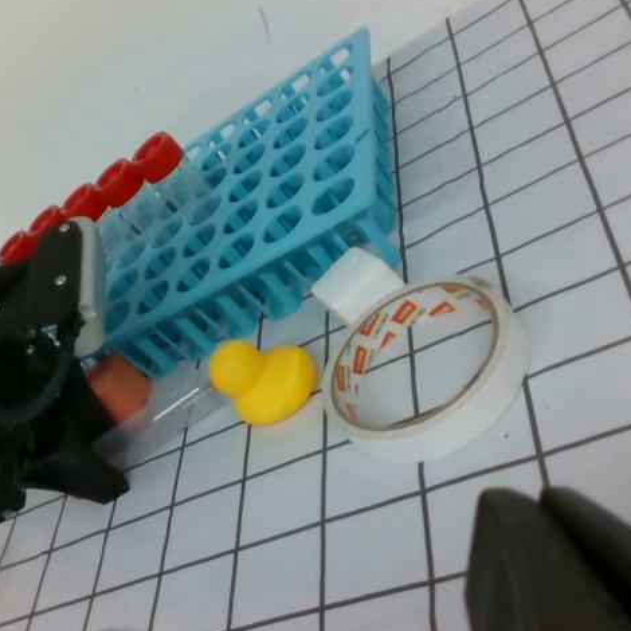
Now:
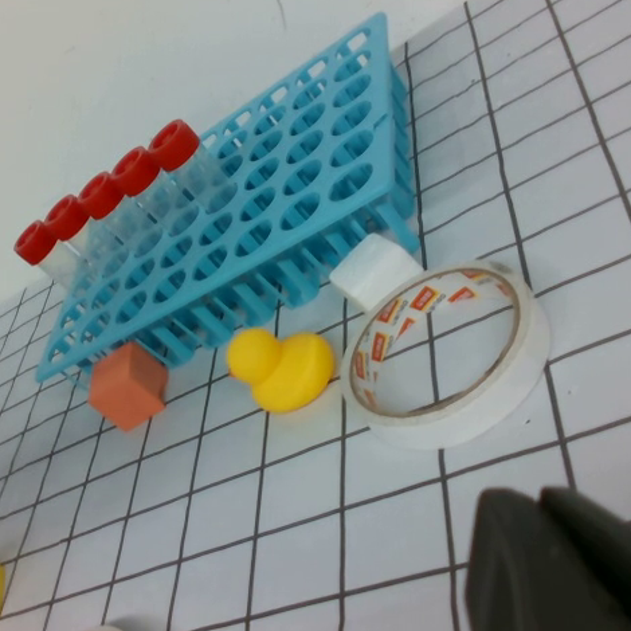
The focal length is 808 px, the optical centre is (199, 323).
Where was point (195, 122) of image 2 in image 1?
[178, 135]
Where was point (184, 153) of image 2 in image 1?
[168, 165]
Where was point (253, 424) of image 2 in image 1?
[234, 437]
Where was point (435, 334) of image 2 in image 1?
[416, 348]
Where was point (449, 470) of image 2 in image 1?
[428, 483]
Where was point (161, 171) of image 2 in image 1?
[145, 182]
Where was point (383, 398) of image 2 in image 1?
[364, 411]
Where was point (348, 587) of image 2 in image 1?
[328, 600]
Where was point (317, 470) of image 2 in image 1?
[298, 483]
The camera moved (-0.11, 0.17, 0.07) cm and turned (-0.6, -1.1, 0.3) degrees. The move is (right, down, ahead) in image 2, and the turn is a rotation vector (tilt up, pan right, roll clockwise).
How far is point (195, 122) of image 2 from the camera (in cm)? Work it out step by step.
Match in image 1: (178, 135)
Lens distortion: small
Without the rotation = (178, 135) rotated by (0.6, 1.1, -0.3) degrees = (192, 126)
Shift in y = 126 - 122 = 4 px, too small to triangulate
Depth by eye ≈ 62.3 cm
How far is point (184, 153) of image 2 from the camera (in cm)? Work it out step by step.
Match in image 1: (168, 165)
Lens distortion: small
Without the rotation = (168, 165) rotated by (0.6, 1.1, -0.3) degrees = (183, 156)
Shift in y = 156 - 153 = 3 px, too small to triangulate
Depth by eye ≈ 45.1 cm
